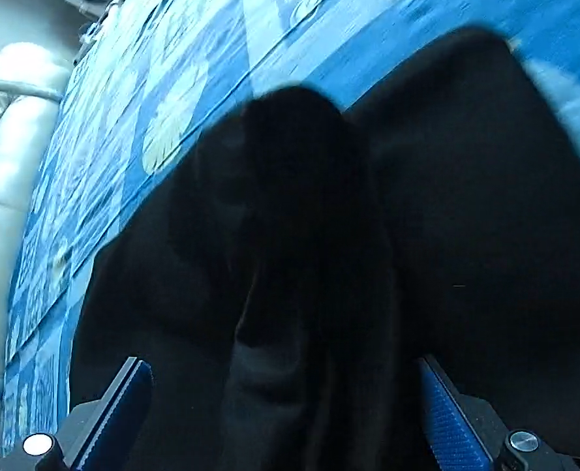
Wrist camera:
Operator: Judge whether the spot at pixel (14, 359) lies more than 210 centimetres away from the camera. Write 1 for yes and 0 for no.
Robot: 0
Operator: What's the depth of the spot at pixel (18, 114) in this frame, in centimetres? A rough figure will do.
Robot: 138 centimetres
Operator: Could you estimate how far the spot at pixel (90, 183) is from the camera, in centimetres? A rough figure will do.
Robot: 63 centimetres
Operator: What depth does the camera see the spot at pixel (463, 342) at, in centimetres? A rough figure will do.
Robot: 12 centimetres
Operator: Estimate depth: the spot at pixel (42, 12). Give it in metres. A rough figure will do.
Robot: 2.06 metres
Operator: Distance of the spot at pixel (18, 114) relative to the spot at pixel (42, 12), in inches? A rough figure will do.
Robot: 53 inches
